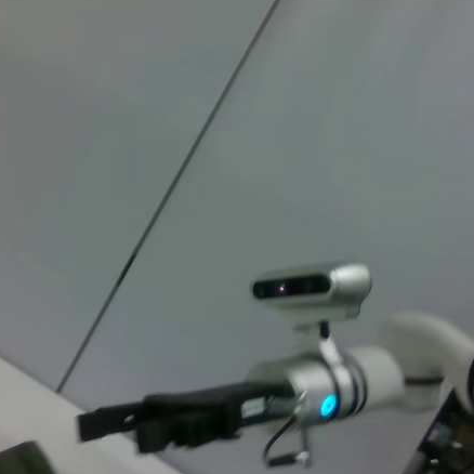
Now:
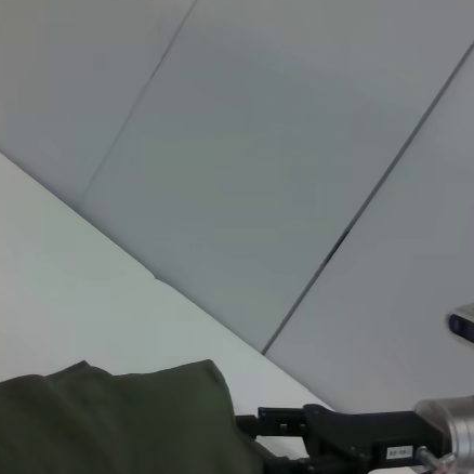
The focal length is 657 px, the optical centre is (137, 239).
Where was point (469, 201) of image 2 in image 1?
[247, 219]
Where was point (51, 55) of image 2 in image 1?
out of view
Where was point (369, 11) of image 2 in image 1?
[141, 21]
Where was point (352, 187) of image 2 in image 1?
[137, 208]
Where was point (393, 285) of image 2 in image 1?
[182, 307]
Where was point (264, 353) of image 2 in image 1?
[59, 391]
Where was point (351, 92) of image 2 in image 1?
[129, 107]
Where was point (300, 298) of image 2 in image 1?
[92, 327]
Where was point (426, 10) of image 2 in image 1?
[197, 23]
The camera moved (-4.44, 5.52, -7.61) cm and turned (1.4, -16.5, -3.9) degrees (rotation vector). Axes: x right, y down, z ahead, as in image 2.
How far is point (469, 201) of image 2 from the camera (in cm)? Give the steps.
Match in image 1: (247, 219)
Lens distortion: too large to triangulate
Depth ≈ 79.0 cm
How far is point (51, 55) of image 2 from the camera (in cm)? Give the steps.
Match in image 1: out of view, so can't triangulate
Depth ≈ 108.7 cm
